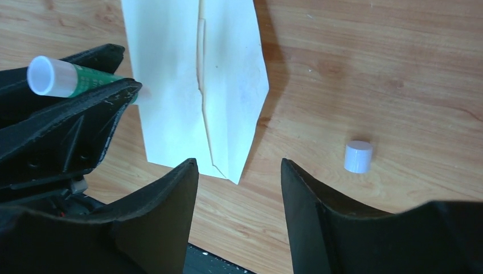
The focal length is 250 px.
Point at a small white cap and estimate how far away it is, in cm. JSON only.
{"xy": [357, 148], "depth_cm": 19.2}
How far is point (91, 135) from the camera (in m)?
0.166
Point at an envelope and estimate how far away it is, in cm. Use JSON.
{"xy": [195, 44], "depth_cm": 22.8}
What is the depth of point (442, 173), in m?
0.190
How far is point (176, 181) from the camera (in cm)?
10.4
